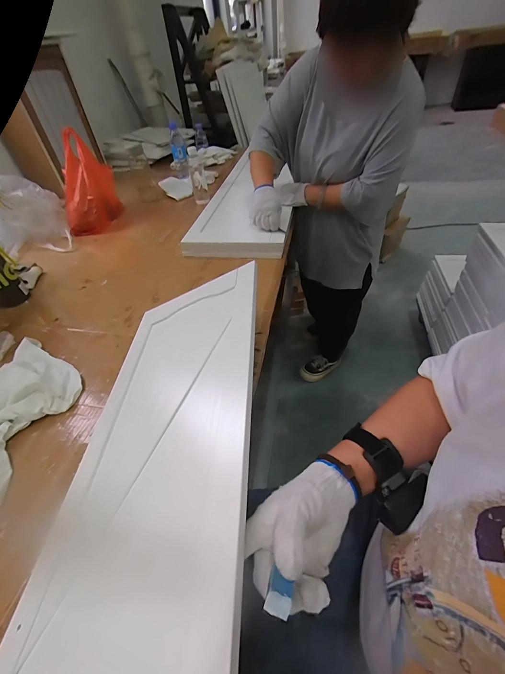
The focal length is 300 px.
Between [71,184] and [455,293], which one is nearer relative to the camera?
[71,184]

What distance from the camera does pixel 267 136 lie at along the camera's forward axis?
0.94 meters

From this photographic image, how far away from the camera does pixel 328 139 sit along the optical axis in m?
0.92

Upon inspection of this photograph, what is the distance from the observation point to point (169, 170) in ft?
5.58

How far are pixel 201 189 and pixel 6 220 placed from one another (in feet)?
2.26

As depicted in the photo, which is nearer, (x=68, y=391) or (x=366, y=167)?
(x=68, y=391)

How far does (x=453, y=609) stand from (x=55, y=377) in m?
0.68

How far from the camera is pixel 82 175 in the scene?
3.501 ft

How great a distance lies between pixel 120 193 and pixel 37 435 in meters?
1.10

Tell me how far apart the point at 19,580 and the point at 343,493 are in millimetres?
424

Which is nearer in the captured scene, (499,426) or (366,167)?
(499,426)

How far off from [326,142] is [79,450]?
103.4cm

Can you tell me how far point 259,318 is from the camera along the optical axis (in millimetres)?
678

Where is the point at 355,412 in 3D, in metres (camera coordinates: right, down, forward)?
(0.490, 0.360, 1.451)

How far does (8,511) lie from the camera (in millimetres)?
445

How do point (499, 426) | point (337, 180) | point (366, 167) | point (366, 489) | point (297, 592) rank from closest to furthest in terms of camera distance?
point (499, 426) → point (297, 592) → point (366, 489) → point (366, 167) → point (337, 180)

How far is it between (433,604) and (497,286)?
1.15m

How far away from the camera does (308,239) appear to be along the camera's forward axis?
1118mm

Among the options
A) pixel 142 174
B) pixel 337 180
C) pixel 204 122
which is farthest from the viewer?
pixel 204 122

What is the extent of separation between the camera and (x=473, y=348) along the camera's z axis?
1.088 feet

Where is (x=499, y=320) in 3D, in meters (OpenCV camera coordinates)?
(0.833, -0.054, 1.027)

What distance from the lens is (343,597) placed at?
0.40 metres

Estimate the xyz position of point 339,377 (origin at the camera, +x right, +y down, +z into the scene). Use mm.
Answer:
(447, 208, 1564)
